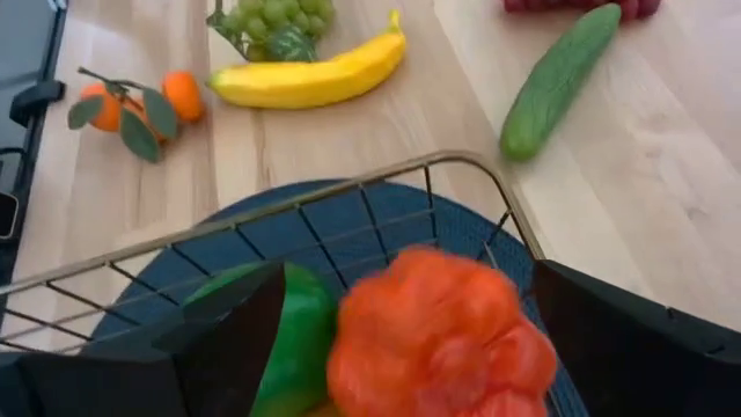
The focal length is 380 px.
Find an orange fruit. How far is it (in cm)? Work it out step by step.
Position in the image: (181, 93)
Opposite edges: (175, 72), (189, 122)
Size in the image = √((189 − 175)² + (122 − 72)²) = 52 px
Actual size ≈ 4.4 cm
Distance from the camera = focal length × actual size / size in the image = 380 × 4.4 / 52 = 32.2 cm
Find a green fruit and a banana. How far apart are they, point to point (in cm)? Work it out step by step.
Green fruit: at (290, 44), depth ≈ 33.0 cm
Banana: at (263, 85), depth ≈ 32.2 cm
Difference in the image plane ≈ 4.4 cm
Depth difference = 33.0 − 32.2 = 0.8 cm
Distance = √(difference in the image plane² + depth difference²) = √(4.4² + 0.8²) = 4.5 cm
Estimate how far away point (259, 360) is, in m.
0.09
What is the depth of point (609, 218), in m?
0.26
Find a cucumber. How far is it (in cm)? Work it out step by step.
Position in the image: (562, 70)
Opposite edges: (535, 64), (577, 91)
Size in the image = √((577 − 535)² + (91 − 64)²) = 50 px
Actual size ≈ 3.6 cm
Distance from the camera = focal length × actual size / size in the image = 380 × 3.6 / 50 = 27.4 cm
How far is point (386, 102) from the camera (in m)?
0.33
